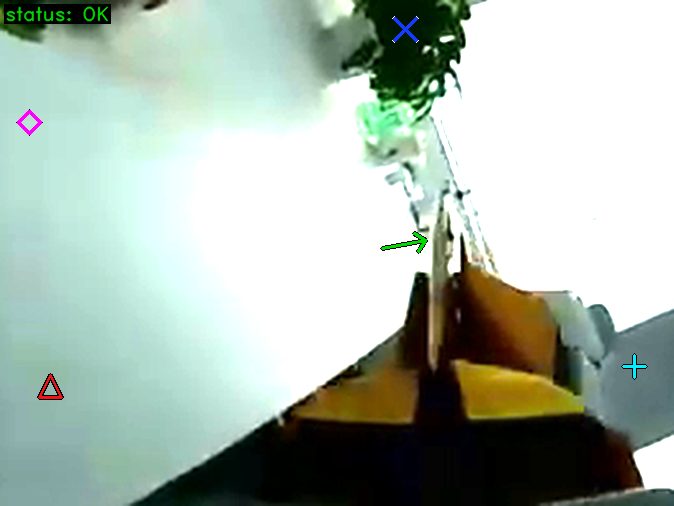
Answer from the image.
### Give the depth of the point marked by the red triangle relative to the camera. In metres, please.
0.24 metres

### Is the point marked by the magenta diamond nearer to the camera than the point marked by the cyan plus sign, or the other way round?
the point marked by the magenta diamond

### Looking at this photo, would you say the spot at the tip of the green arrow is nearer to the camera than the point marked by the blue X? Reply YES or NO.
NO

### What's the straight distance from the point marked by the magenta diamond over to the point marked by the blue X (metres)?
0.97 metres

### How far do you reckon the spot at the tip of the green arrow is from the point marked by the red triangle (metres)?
1.60 metres

